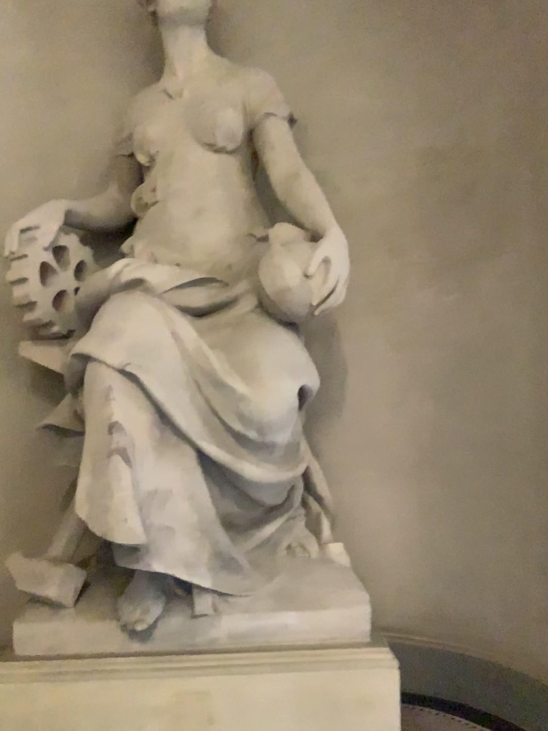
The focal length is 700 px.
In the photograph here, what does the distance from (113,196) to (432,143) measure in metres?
1.66

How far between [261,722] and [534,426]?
5.52ft

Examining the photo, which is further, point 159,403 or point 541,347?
point 541,347

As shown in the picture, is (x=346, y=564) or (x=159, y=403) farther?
(x=346, y=564)

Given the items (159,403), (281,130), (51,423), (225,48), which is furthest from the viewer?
(225,48)

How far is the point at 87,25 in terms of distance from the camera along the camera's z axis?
378cm

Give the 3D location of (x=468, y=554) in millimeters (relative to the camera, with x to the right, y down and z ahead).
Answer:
(948, 921, 3389)

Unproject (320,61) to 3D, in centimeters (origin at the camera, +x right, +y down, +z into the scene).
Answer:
(26, -167, 383)

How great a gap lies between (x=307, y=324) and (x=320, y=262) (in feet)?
3.38

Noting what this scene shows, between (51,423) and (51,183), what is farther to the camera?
(51,183)

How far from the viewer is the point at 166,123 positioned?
10.6 ft

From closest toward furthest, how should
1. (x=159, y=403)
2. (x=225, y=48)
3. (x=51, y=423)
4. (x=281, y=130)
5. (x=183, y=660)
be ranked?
(x=159, y=403), (x=183, y=660), (x=51, y=423), (x=281, y=130), (x=225, y=48)

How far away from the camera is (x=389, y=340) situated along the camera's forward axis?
367 centimetres

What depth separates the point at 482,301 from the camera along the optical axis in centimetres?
335

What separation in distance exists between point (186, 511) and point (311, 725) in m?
0.95

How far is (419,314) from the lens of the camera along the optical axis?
359 centimetres

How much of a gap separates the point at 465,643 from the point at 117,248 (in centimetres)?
263

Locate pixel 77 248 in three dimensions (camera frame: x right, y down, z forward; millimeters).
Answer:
(-892, -530, 3195)

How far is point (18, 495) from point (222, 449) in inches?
55.7

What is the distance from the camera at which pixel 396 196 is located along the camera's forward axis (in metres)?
3.66

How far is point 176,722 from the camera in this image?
2.64 metres

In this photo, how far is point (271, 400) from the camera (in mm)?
2603

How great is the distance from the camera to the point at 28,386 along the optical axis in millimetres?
3612
